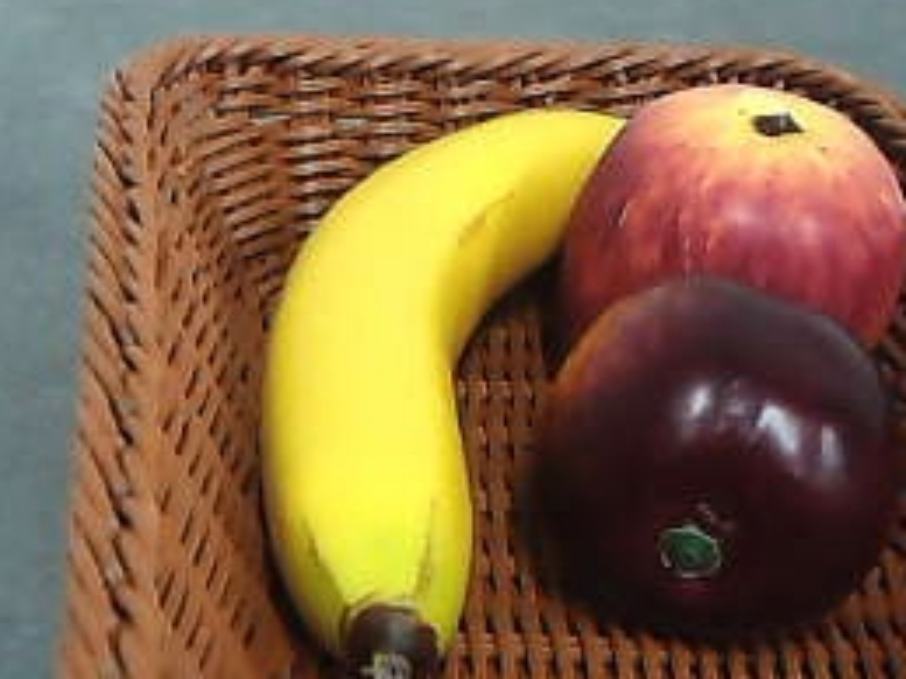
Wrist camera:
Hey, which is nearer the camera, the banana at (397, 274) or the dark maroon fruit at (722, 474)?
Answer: The dark maroon fruit
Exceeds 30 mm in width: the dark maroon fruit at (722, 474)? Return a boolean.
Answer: True
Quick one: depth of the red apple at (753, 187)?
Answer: 315 mm
